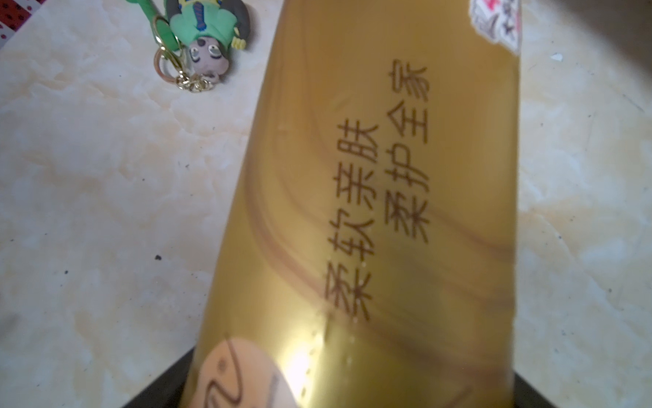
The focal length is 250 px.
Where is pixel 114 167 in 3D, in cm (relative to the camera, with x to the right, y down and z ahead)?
(-12.5, -2.0, 15.3)

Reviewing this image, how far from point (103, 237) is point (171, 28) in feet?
0.394

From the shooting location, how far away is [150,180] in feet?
0.489

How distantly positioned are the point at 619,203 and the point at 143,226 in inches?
10.15

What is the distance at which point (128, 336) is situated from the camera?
131 millimetres

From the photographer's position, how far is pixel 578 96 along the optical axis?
137 millimetres

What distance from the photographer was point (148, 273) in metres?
0.137

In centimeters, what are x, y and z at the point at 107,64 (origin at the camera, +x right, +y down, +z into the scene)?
(-14.3, -8.5, 16.9)

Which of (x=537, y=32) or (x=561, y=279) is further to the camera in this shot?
(x=537, y=32)

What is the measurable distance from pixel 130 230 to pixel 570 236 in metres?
0.237

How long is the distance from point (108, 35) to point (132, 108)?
0.058 meters

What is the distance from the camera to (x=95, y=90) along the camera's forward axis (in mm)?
165

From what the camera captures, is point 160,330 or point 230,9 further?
point 230,9

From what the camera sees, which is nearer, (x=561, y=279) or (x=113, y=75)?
(x=561, y=279)

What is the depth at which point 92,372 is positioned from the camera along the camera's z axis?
12.9 cm

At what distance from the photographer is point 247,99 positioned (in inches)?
6.09

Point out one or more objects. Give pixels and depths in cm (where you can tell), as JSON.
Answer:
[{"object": "floor", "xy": [95, 186], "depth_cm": 15.1}, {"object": "shiny gold brick-shaped tissue pack", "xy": [381, 217]}]

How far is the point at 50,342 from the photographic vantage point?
0.134 metres
